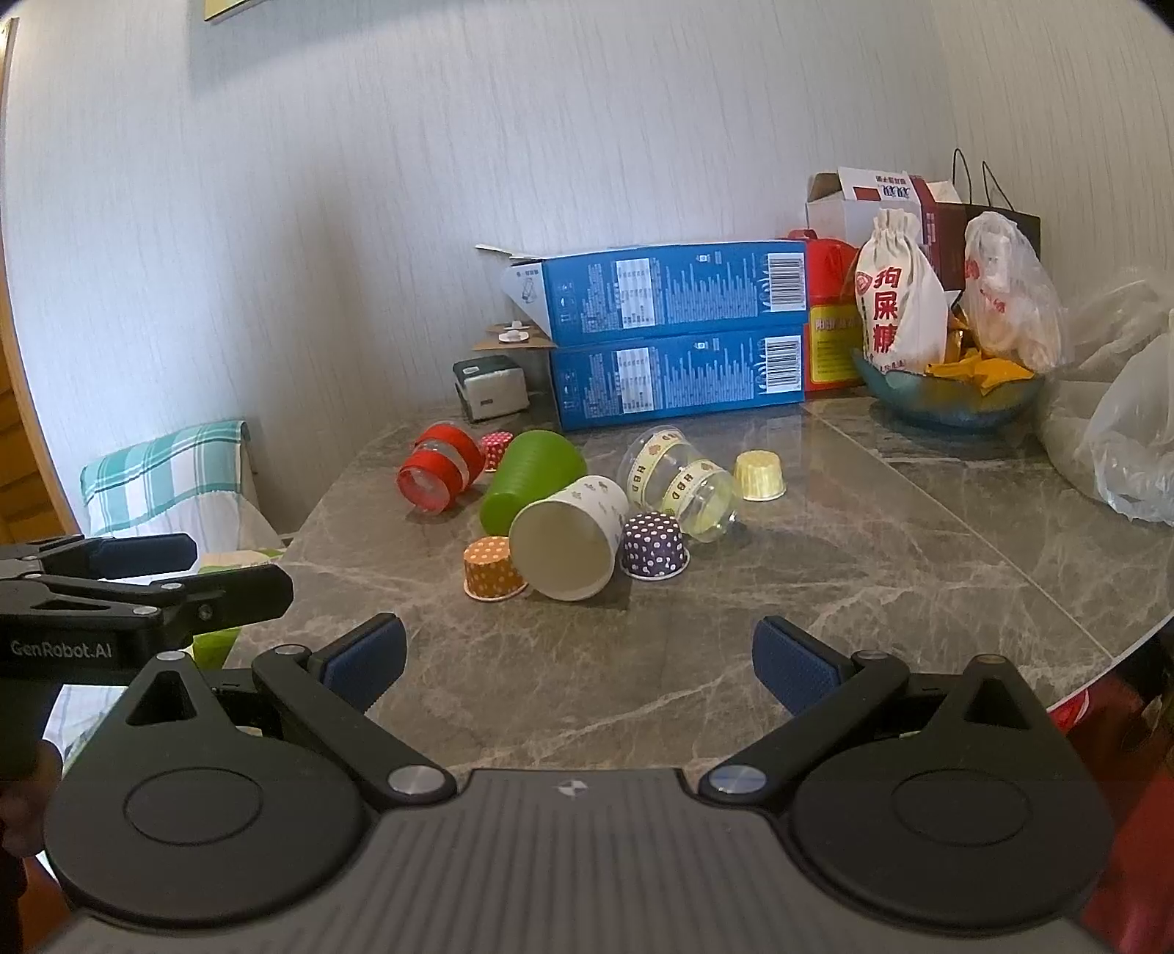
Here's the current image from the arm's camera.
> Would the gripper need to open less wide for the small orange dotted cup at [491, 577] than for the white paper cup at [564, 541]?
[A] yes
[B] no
A
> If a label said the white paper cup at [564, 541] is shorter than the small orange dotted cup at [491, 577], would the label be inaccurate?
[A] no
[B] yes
B
